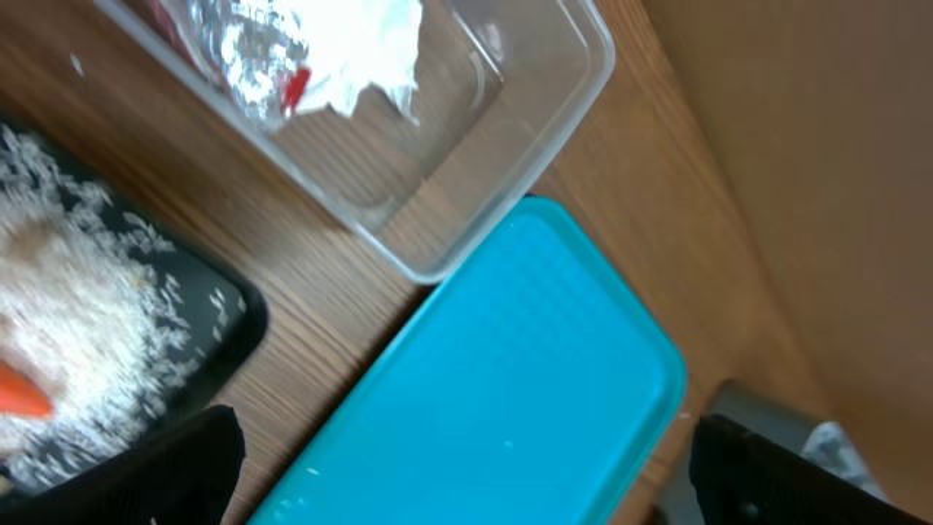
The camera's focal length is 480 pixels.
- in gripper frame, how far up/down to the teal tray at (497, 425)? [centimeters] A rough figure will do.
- The up/down offset of the teal tray at (497, 425) from the tool axis, in the gripper's own frame, is 22 cm down.
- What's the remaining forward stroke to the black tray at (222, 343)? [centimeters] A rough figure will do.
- The axial distance from the jaws to the black tray at (222, 343) is 16 cm.
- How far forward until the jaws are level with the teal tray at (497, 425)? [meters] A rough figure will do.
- The forward distance from the fingertips along the tool axis to the teal tray at (497, 425) is 0.23 m.
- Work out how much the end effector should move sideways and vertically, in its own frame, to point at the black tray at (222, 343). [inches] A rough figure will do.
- Aligning the claw with the black tray at (222, 343) in the gripper's frame takes 6 in left and 4 in down.
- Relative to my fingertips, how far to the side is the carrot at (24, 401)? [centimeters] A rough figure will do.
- The off-center distance of the carrot at (24, 401) from the gripper centerline is 22 cm left.
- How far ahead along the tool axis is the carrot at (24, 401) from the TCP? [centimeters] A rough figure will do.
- To be level with the carrot at (24, 401), the gripper must still advance 10 cm.
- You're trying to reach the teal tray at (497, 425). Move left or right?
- Relative to my fingers, the teal tray at (497, 425) is on my right.
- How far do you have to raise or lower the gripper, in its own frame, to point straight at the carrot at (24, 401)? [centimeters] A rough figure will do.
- For the arm to point straight at the carrot at (24, 401), its up/down shift in the gripper's own frame is 9 cm down.
